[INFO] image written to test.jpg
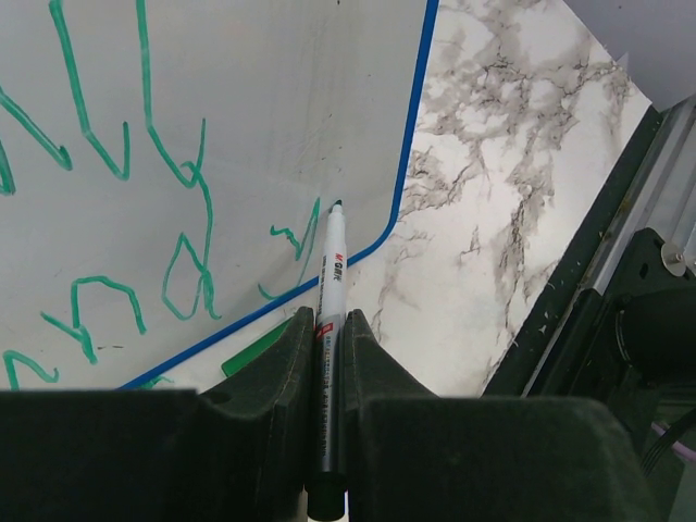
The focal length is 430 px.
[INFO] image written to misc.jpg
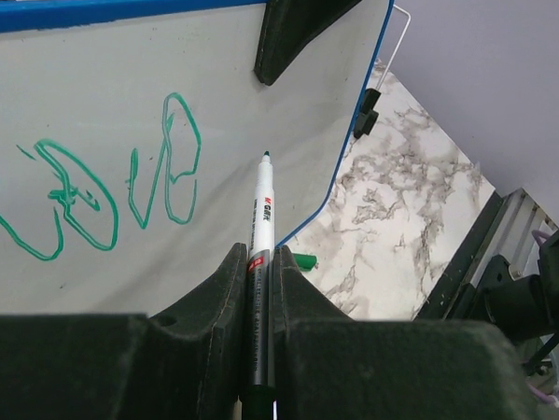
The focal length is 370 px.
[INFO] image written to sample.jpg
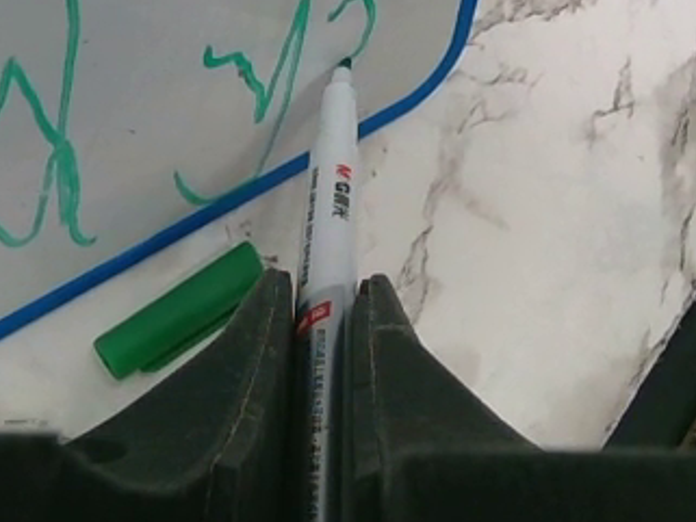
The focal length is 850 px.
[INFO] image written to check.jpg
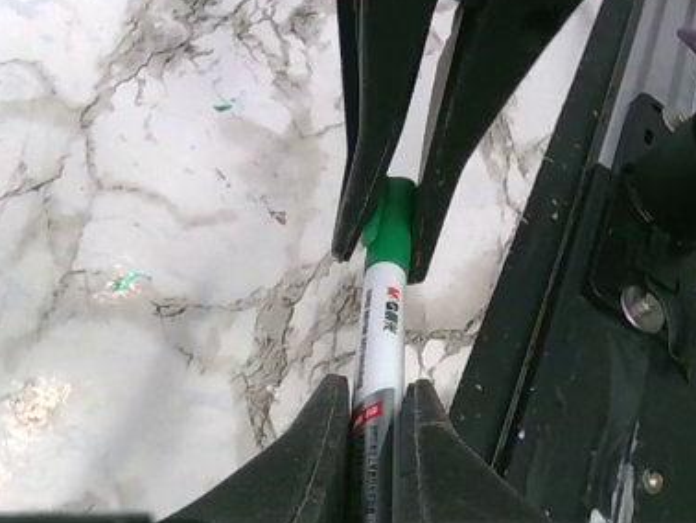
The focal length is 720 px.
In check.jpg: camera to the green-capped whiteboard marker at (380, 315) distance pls 154 millimeters
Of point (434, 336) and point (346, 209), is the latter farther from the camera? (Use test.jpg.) No
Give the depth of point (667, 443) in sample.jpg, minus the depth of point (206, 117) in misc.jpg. 104 millimeters
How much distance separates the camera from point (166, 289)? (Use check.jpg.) 291 millimeters
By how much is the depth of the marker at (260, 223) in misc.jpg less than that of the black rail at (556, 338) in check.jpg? 215 millimeters
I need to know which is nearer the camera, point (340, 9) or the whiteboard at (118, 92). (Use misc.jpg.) The whiteboard at (118, 92)
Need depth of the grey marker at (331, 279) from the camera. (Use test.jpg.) 141 millimeters
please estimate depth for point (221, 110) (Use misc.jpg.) 170 millimeters
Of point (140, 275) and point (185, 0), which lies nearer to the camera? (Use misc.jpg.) Point (185, 0)
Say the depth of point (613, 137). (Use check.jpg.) 471 millimeters
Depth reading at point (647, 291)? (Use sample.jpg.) 262 millimeters
